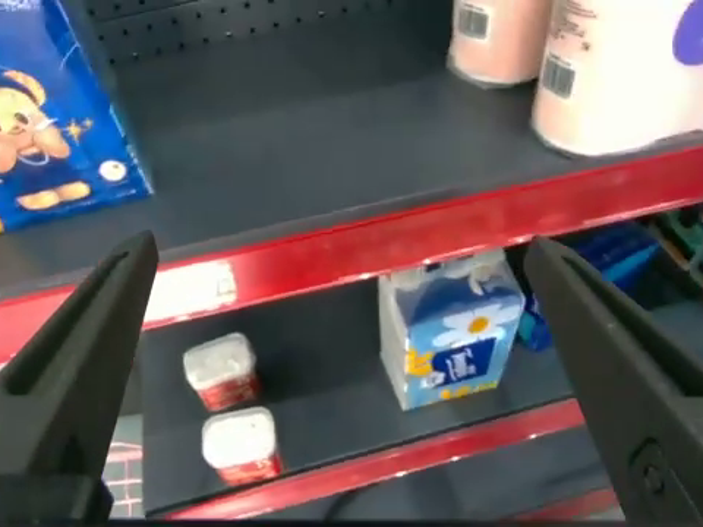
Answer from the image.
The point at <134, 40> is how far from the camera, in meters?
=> 0.471 m.
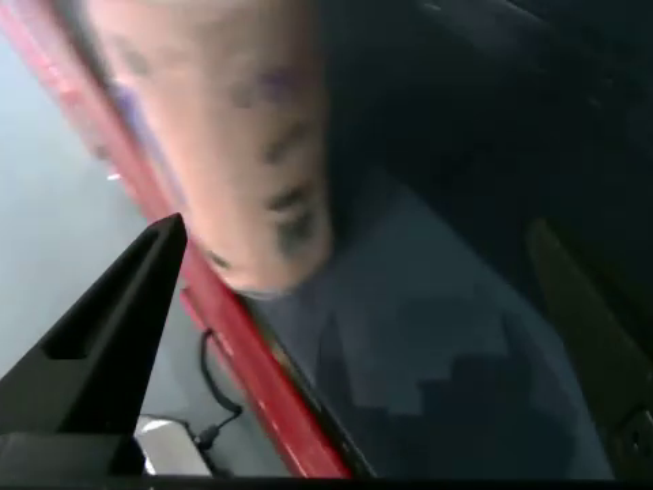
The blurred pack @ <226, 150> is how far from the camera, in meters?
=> 0.168 m.
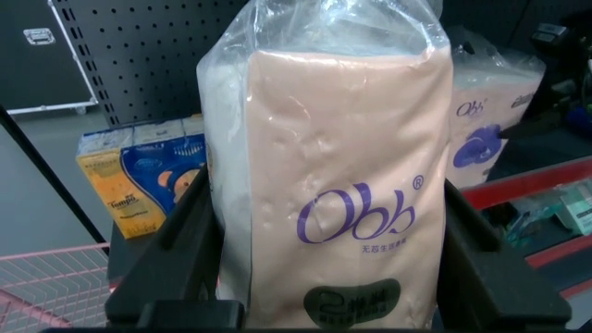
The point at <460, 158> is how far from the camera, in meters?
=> 0.426 m.
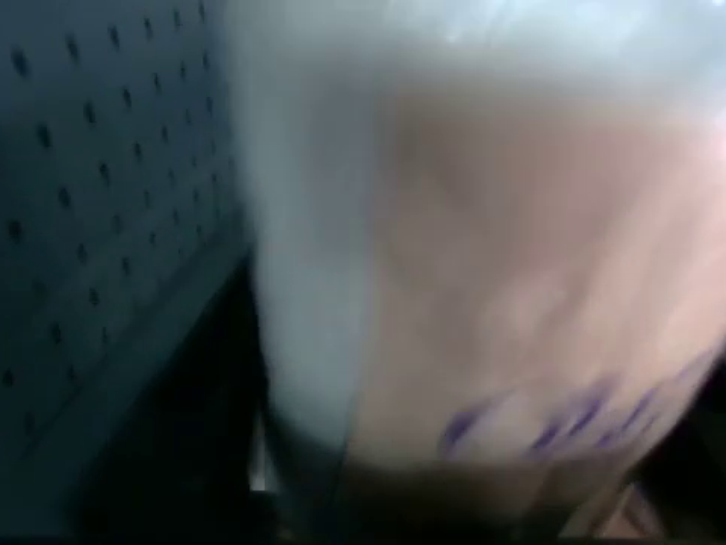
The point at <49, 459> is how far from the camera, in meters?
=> 0.197 m.
